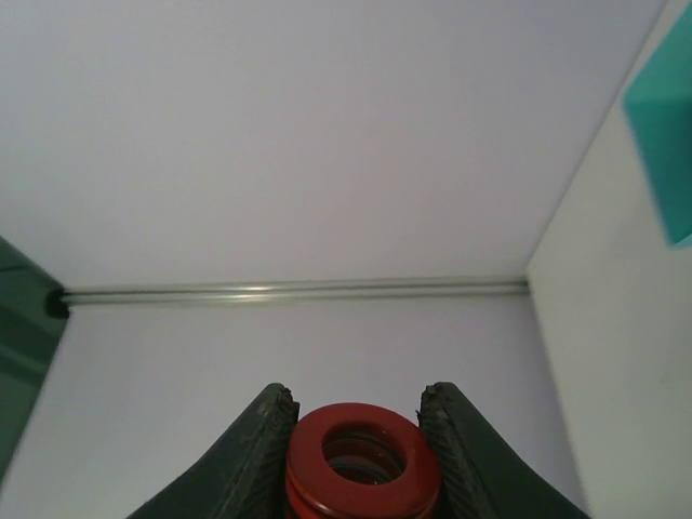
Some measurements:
The distance between the lens and point [353, 255] is 76.8 centimetres.
Measured in 3D, the distance from point [370, 49] to point [551, 313] is 52.3 centimetres.
Measured from the camera, the farther of point [279, 53] and point [22, 116] is point [22, 116].
Given point [551, 313] and point [370, 49], the farther one from the lens is point [551, 313].
